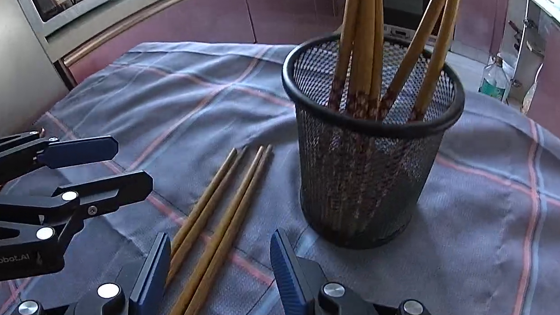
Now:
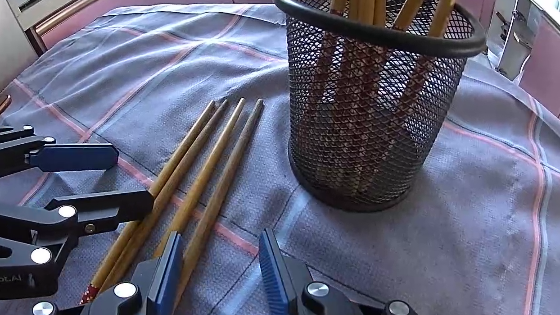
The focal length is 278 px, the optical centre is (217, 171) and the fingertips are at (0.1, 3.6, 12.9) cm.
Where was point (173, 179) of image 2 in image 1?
[201, 219]
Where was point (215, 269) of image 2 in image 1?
[236, 296]
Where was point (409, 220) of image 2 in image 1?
[402, 254]
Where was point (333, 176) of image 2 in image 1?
[335, 219]
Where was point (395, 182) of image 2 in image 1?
[389, 223]
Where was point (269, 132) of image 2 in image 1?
[284, 179]
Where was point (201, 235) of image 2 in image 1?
[225, 267]
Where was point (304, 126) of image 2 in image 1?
[312, 176]
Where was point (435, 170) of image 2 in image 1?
[429, 207]
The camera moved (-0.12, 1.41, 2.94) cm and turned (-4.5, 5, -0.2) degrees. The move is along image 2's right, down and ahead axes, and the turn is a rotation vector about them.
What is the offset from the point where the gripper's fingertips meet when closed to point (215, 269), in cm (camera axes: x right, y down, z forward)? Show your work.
In image 1: (236, 296)
Lens distortion: small
Without the rotation = (236, 296) rotated by (4.5, -5, 0.2) degrees = (211, 270)
Parallax in x = 211 - 215 = -4 px, too small to triangulate
Depth ≈ 12.6 cm
Right of the camera ≈ -0.1 cm
Down from the camera ≈ 4.7 cm
Offset = (right, down, depth) - fingertips = (-0.1, 4.7, 12.6) - (0.1, 3.6, 12.9) = (-0.2, 1.1, -0.3) cm
Between the fingers? yes
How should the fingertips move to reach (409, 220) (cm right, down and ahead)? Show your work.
In image 1: (402, 254)
Lens distortion: too large to triangulate
Depth ≈ 11.7 cm
Right of the camera ≈ 9.9 cm
Down from the camera ≈ 2.5 cm
Offset = (right, down, depth) - fingertips = (9.9, 2.5, 11.7) - (0.1, 3.6, 12.9) = (9.8, -1.1, -1.2) cm
Between the fingers? no
